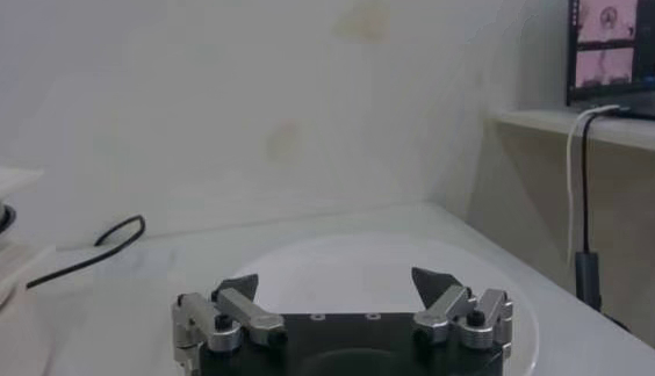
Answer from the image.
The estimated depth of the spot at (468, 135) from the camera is 71.8 cm.
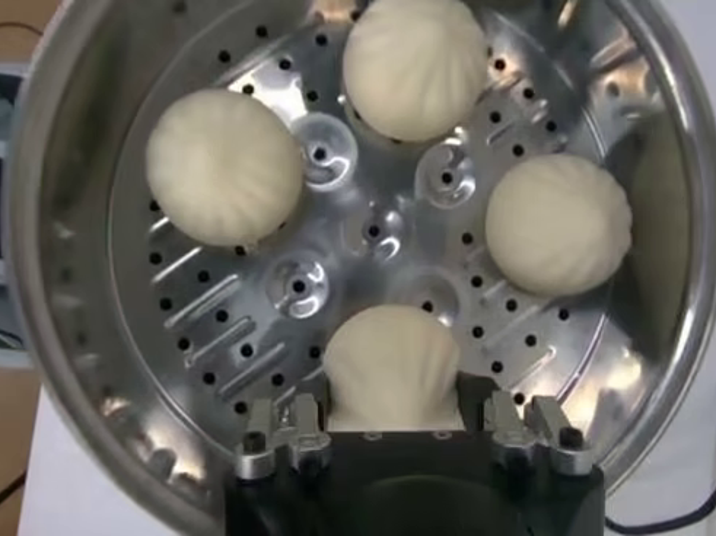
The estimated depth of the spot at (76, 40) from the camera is 19.7 cm.
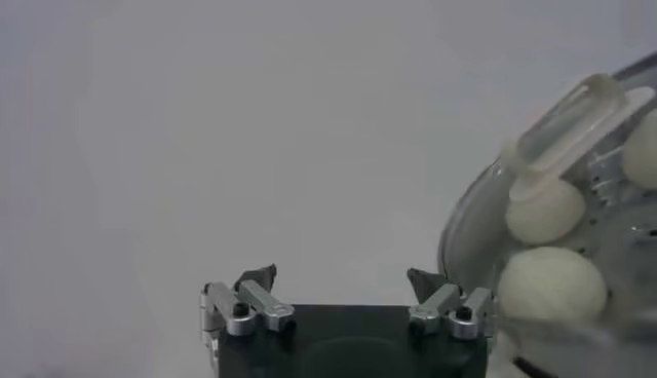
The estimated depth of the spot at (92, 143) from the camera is 55.2 cm.
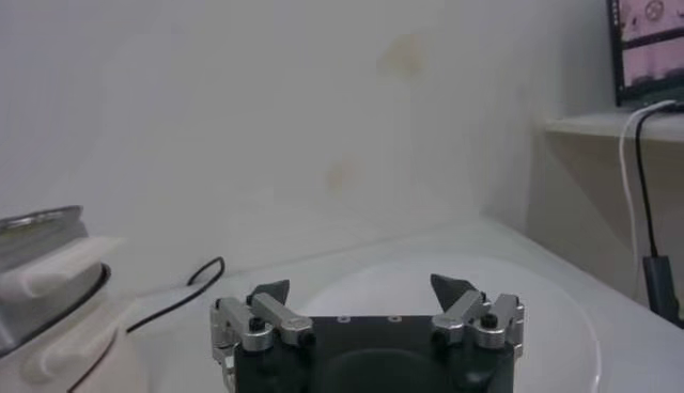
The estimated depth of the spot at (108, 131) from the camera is 58.5 cm.
